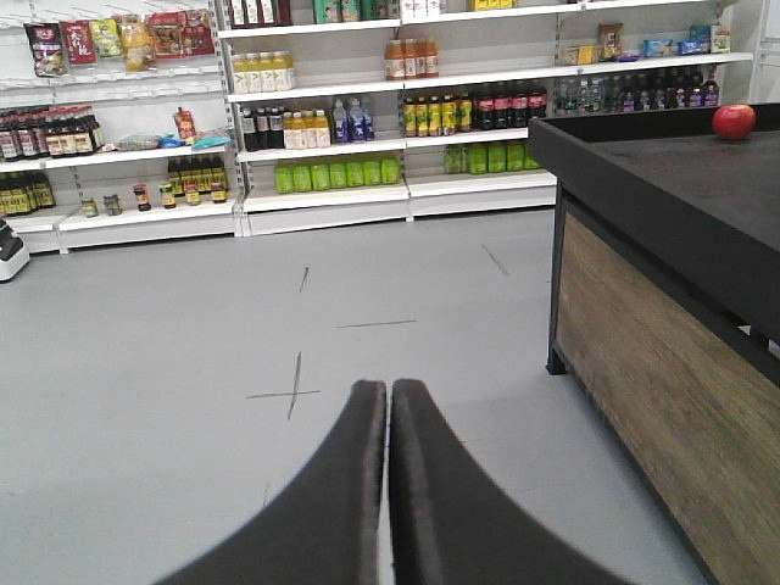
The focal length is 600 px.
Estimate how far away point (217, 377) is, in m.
1.91
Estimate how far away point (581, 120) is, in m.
1.58
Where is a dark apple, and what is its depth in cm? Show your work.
Pixel: (733, 121)
Edges: (733, 105), (733, 139)
Size in pixels = 139 - 105 = 34 px
Actual size ≈ 8.7 cm
Distance = focal length · actual size / size in pixels = 600 · 8.7 / 34 = 153.5 cm
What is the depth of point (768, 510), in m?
0.84
